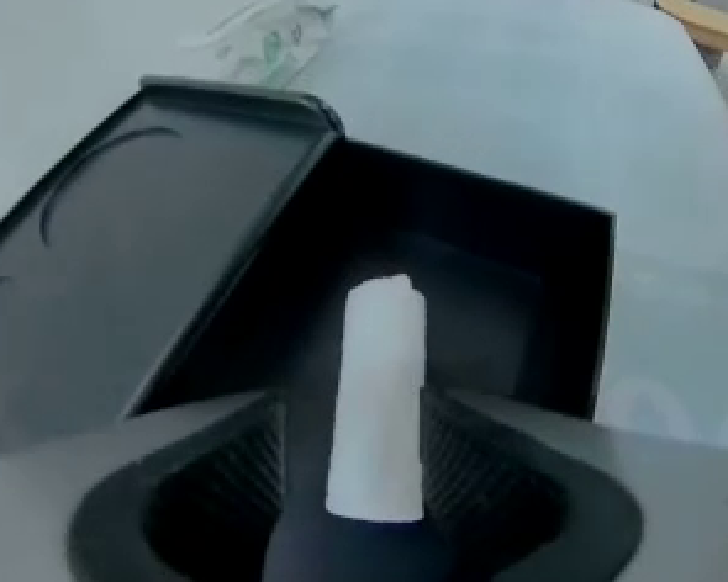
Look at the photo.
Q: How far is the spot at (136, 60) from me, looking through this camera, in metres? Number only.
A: 0.457
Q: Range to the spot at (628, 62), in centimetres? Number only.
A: 31.3
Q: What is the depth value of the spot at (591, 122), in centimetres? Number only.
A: 27.3
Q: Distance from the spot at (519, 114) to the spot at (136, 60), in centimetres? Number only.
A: 56.9
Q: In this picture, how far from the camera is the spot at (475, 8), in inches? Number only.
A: 15.0
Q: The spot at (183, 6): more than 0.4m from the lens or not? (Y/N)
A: Y
